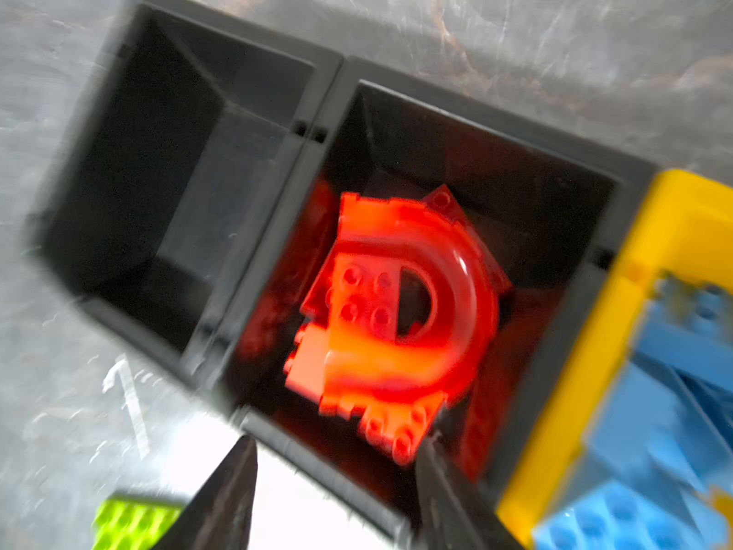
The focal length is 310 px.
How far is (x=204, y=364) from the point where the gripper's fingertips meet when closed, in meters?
0.067

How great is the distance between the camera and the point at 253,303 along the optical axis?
0.122 meters

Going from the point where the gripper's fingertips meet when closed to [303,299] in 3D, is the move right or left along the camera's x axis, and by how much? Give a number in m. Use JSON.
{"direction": "left", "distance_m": 0.025}

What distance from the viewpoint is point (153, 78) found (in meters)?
0.162

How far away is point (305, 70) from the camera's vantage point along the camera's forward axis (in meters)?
0.134

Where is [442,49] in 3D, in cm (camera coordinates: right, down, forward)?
(4.8, -13.7, 20.5)

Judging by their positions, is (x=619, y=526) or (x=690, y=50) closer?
(x=619, y=526)

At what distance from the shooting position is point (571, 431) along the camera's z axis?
0.106 m

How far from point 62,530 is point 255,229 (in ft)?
0.919

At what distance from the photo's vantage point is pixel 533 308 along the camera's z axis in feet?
0.434

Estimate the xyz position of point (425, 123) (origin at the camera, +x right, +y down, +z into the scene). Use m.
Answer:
(0.024, -0.059, 0.131)

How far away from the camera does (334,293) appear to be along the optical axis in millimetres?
145

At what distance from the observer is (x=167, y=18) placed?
14.5 centimetres

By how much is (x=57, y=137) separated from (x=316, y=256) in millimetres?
272

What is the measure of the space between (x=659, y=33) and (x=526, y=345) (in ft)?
0.650

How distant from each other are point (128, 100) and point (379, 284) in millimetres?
163

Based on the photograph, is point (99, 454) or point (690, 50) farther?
point (99, 454)

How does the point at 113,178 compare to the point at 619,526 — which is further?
the point at 113,178

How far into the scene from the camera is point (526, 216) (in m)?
0.165

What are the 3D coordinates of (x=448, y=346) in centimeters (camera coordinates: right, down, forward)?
(3.8, 3.2, 15.1)

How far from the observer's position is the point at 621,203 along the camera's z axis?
0.363 ft

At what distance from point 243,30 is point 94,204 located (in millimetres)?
120

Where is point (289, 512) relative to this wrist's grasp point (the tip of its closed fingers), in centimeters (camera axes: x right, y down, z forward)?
(-4.0, 9.1, 9.8)

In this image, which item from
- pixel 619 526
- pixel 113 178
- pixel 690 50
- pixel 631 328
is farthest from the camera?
pixel 690 50

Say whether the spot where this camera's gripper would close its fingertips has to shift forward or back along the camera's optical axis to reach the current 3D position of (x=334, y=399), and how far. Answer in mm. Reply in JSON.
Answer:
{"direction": "forward", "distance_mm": 54}

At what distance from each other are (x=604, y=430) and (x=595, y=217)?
0.070 m

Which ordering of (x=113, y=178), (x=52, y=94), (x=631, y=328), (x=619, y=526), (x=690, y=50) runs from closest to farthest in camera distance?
(x=631, y=328) < (x=619, y=526) < (x=113, y=178) < (x=690, y=50) < (x=52, y=94)
